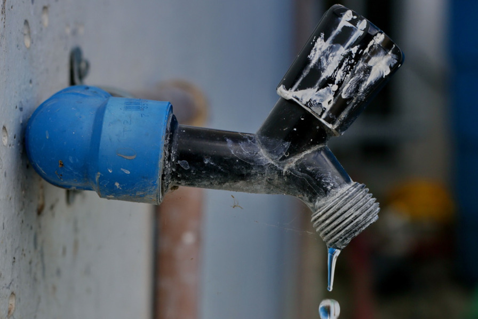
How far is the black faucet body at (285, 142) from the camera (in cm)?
51.6
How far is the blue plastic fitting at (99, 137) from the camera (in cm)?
50.7
